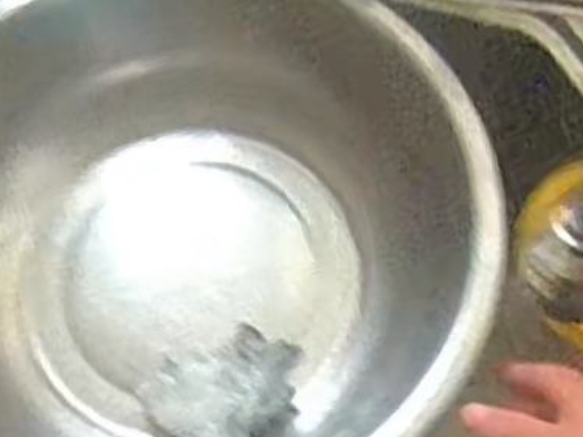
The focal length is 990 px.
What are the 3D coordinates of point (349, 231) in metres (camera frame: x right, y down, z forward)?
(0.041, 0.009, 0.701)

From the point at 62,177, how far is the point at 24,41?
9.8cm

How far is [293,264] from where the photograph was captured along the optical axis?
0.704 metres

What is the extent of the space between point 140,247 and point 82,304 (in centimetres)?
5.7

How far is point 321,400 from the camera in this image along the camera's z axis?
657 mm

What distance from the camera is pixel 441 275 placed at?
0.640 m

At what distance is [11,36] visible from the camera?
0.657m

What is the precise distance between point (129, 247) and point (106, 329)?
6.1 centimetres

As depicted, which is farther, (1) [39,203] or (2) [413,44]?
(1) [39,203]

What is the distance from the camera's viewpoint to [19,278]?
0.678 metres

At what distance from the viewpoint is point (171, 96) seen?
70.6 cm

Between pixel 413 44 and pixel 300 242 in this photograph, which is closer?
pixel 413 44

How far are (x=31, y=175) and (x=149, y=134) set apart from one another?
88 mm

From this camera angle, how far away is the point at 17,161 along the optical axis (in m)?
0.678

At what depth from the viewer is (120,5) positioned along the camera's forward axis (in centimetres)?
67.9

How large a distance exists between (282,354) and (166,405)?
8.7cm

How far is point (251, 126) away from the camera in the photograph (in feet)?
2.354

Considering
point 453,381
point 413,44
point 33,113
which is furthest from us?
point 33,113

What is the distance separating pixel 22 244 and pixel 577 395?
0.384 metres

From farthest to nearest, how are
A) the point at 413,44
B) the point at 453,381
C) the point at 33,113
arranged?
1. the point at 33,113
2. the point at 413,44
3. the point at 453,381

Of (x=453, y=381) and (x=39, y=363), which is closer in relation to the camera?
(x=453, y=381)

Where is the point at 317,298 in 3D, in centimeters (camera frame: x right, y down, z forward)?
(1.8, 5.6, 69.1)

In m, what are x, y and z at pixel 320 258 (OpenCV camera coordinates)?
(0.020, 0.028, 0.702)
